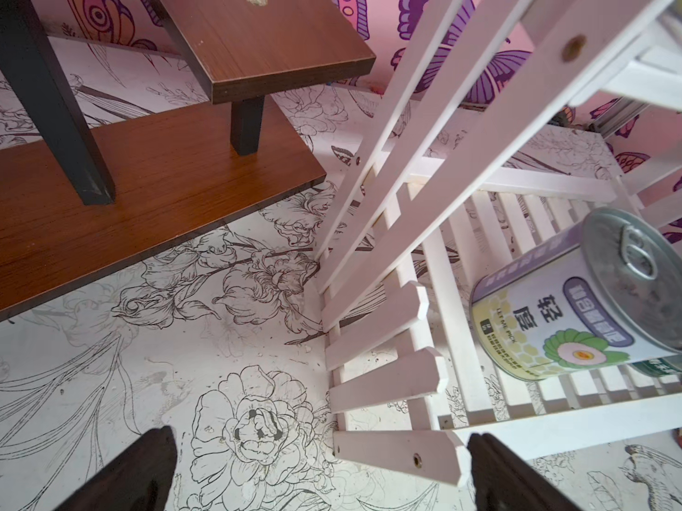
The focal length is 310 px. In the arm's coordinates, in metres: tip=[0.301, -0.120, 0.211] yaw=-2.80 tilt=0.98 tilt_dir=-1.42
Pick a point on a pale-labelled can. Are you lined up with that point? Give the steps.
Pale-labelled can: at (564, 312)
Where the gripper would land if lowered vertically: (260, 448)
Error right in the image ≈ 0.130 m
Error up in the image ≈ 0.057 m
Image right, in the arm's axes = (cos(yaw), sin(yaw)) = (cos(-2.80), sin(-2.80)) = (-0.942, -0.335)
Image up, in the arm's axes = (-sin(yaw), cos(yaw)) = (0.335, -0.942)
Move = error right × image right + error up × image up = 0.130 × (-0.942, -0.335) + 0.057 × (0.335, -0.942) = (-0.103, -0.097) m
Target = tip + move = (0.301, -0.120) + (-0.103, -0.097) = (0.198, -0.217) m
Distance to move = √((-0.103)² + (-0.097)²) = 0.141 m
Lined up (within 0.02 m)? 0.141 ≥ 0.02, so no
